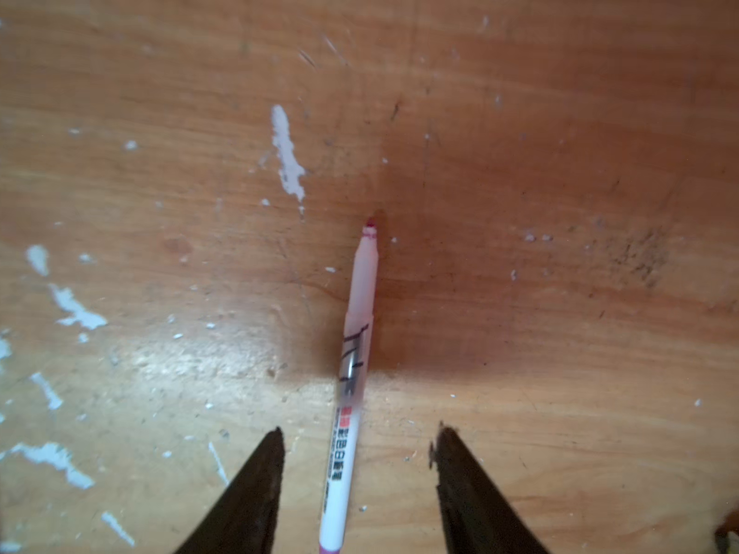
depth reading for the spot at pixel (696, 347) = 135 millimeters
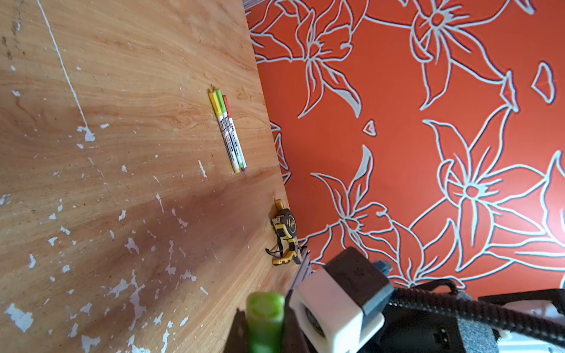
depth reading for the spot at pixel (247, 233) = 493 millimeters
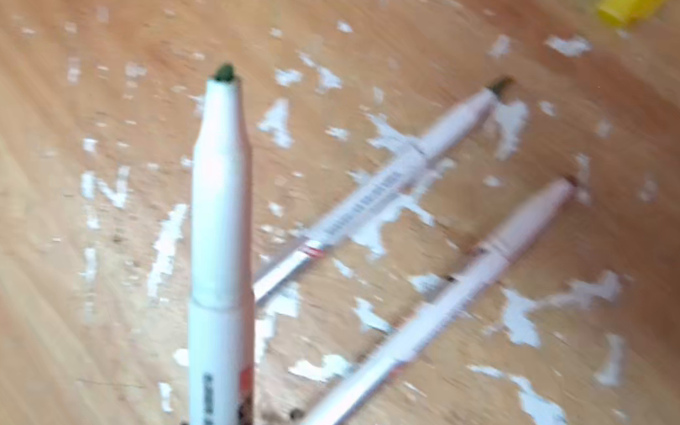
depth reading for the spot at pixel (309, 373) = 215 millimeters
